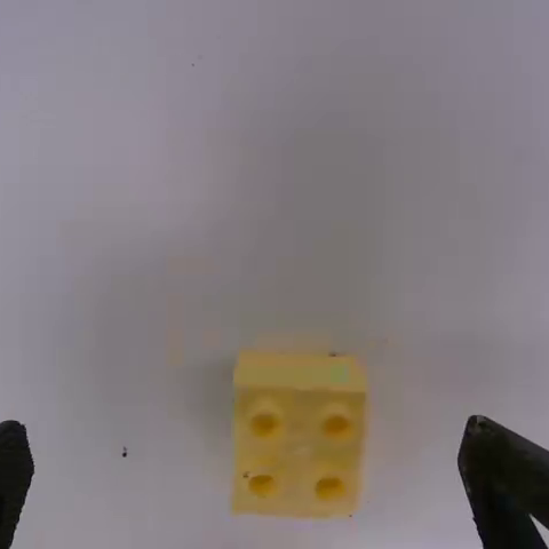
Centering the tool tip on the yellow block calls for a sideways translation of 1.2 centimeters to the right.
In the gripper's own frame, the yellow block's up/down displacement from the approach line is 0.5 centimeters up.
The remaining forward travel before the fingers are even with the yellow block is 0.7 centimeters.
